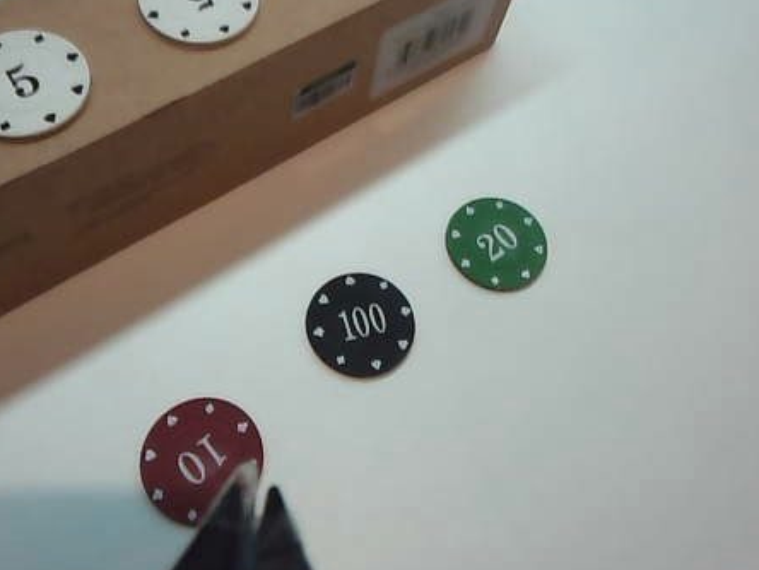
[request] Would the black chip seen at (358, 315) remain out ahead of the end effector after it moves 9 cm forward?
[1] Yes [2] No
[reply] 1
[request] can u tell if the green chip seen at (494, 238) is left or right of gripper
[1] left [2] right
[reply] 2
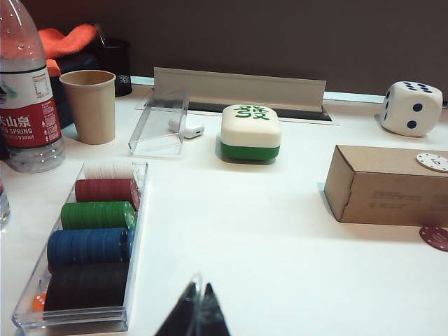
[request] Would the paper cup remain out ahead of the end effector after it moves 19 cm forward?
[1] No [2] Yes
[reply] 2
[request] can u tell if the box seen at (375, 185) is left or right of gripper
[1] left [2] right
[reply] 2
